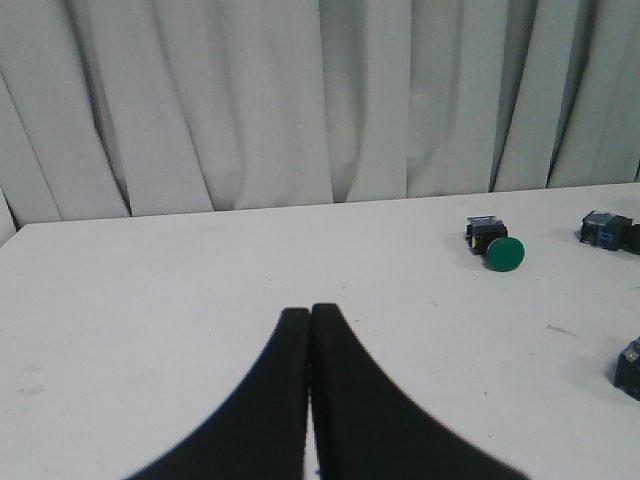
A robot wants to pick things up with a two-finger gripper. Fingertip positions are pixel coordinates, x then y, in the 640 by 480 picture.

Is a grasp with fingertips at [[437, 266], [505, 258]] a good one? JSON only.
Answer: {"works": false, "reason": "finger_hits_object"}

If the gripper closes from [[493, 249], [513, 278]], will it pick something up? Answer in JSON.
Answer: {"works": true}

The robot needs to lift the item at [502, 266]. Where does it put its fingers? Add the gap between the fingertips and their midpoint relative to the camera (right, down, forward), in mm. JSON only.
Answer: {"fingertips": [[469, 267], [536, 258]], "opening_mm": 75, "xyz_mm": [192, 48, 518]}

